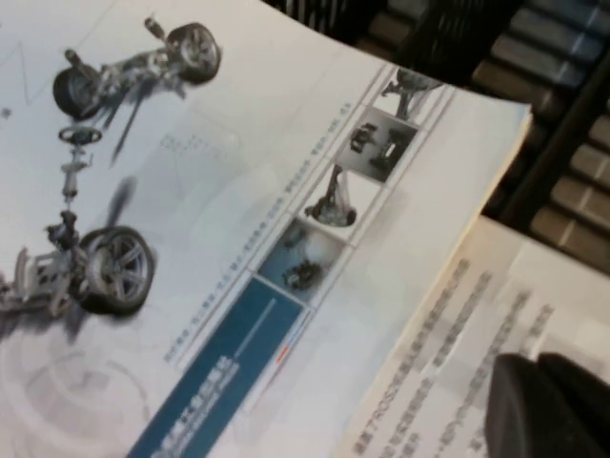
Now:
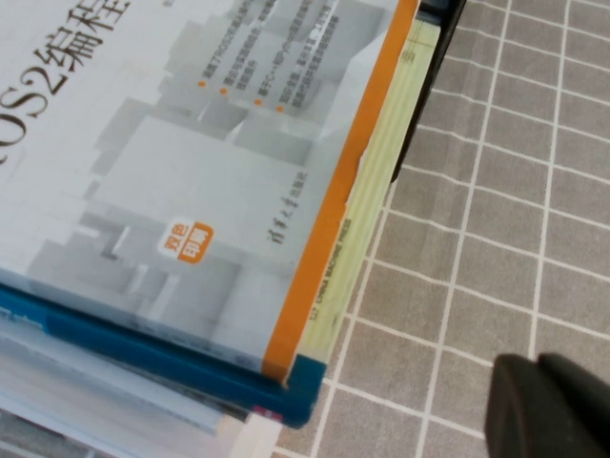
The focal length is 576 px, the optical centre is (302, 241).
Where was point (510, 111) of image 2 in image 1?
out of view
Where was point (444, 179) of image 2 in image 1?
out of view
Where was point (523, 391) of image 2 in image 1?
on the gripper
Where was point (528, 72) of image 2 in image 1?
out of view
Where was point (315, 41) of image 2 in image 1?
hidden
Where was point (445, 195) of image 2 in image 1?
out of view
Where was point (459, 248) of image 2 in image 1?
out of view
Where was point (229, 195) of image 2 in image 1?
out of view
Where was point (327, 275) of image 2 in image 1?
out of view
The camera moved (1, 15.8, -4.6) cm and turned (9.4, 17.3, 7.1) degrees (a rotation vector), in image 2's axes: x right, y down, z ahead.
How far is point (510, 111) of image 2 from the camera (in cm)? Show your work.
Same point in image 1: out of view, so can't triangulate
Depth by eye ≈ 42.2 cm
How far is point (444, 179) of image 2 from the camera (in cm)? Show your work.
Same point in image 1: out of view, so can't triangulate
Depth by eye ≈ 37.9 cm
